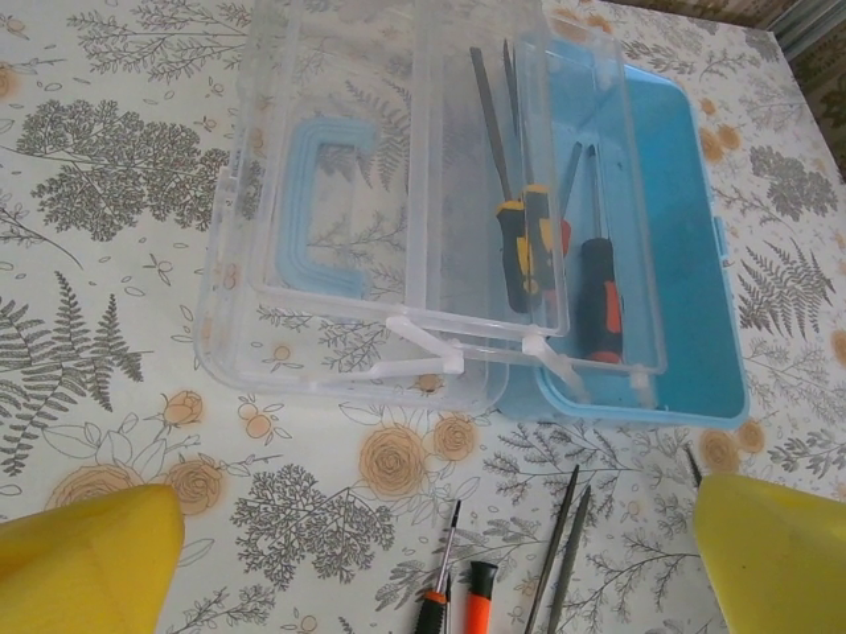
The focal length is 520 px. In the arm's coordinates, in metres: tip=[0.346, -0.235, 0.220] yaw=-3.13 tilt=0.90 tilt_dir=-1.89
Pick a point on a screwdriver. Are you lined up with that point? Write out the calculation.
Screwdriver: at (432, 600)
Where the gripper would land if lowered straight down: (288, 518)
Gap right in the picture ≈ 0.079 m
Gap up in the picture ≈ -0.042 m
Picture right, in the arm's axes = (cos(yaw), sin(yaw)) = (cos(-3.13), sin(-3.13)) = (-1.000, -0.012)
Picture up, in the arm's axes = (-sin(yaw), cos(yaw)) = (0.012, -1.000)
Move = gap right * picture right + gap up * picture up = 0.079 * (-1.000, -0.012) + (-0.042) * (0.012, -1.000) = (-0.080, 0.041) m
Target = tip + move = (0.346, -0.235) + (-0.080, 0.041) = (0.266, -0.194) m
Length of the move = sqrt((-0.080)^2 + 0.041^2) = 0.090 m
Lined up (within 0.02 m)? 0.090 >= 0.02, so no
